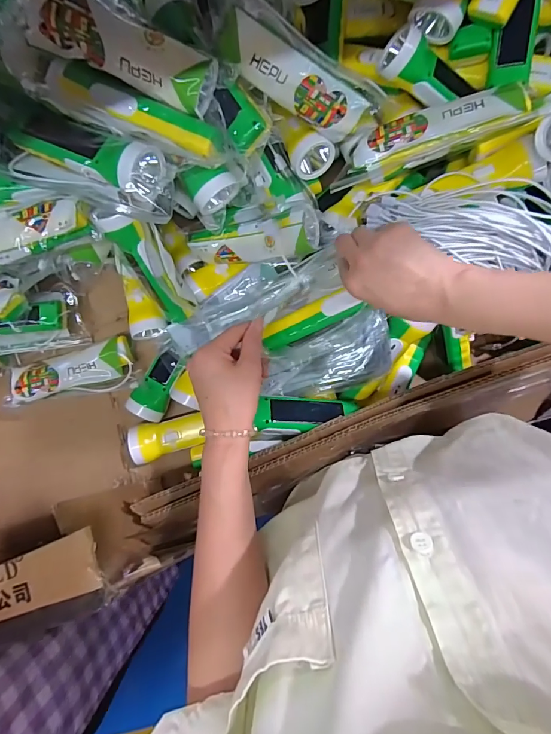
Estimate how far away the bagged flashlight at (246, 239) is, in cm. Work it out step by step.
Edge pixels: (191, 251), (318, 224)
Physical size: about 16.0 cm
Size in the image = sqrt((318 - 191)^2 + (251 - 224)^2) = 130 px
Focal length: about 380 px
Depth = focal length * physical size / size in the image = 380 * 16.0 / 130 = 46.8 cm
